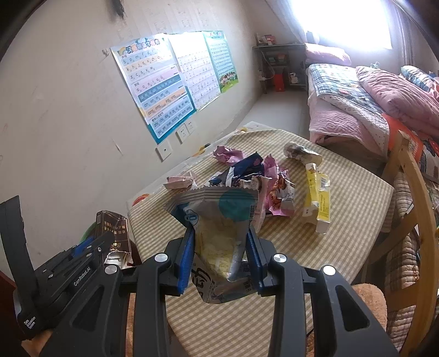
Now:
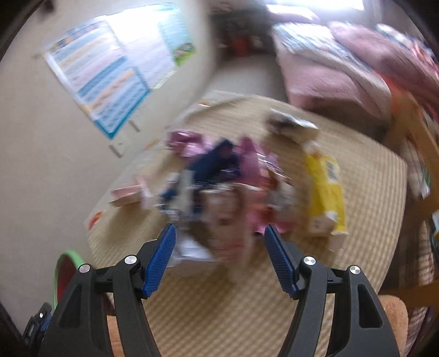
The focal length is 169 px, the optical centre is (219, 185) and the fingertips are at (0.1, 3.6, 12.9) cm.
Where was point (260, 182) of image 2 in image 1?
[275, 181]
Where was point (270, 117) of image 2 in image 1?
[289, 146]
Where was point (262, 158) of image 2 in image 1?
[279, 170]
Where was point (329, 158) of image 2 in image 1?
[324, 175]
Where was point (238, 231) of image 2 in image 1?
[257, 204]
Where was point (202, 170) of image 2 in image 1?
[241, 169]
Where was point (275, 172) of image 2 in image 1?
[285, 179]
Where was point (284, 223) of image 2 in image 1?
[286, 210]
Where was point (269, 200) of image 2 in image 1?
[279, 195]
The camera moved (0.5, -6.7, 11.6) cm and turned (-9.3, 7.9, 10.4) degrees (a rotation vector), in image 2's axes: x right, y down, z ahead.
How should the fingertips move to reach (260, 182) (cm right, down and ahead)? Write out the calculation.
In image 1: (275, 181)
Lens distortion: small
Without the rotation = (275, 181) rotated by (9.3, -7.9, -10.4) degrees = (247, 146)
Disparity in y = 146 - 182 = -36 px
Pixels from centre = 146 - 185 = -39 px
Depth = (focal length · move down - pixels from centre · move ahead) / disparity = (169 · (-6.7) - (-39) · 11.6) / (-36) = (-1132.3 - (-452.4)) / (-36) = -679.9 / (-36) = 18.9 cm
Right of the camera = (x - centre x) · depth / focal length = (260 - 219) · 18.9 / 169 = 4.6 cm
Down from the camera = (y - centre y) · depth / focal length = (182 - 185) · 18.9 / 169 = -0.3 cm
Offset = (right, down, depth) - fingertips = (4.6, -0.3, 18.9) - (0.1, 3.6, 12.9) = (4.5, -3.9, 6.0) cm
Would closing now pinch that exact spot? no
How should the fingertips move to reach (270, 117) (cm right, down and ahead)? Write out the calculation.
In image 1: (289, 146)
Lens distortion: too large to triangulate
Depth by eye ≈ 26.1 cm
Right of the camera ≈ 8.6 cm
Down from the camera ≈ -11.5 cm
Offset = (right, down, depth) - fingertips = (8.6, -11.5, 26.1) - (0.1, 3.6, 12.9) = (8.5, -15.1, 13.2) cm
Would closing now pinch that exact spot? no
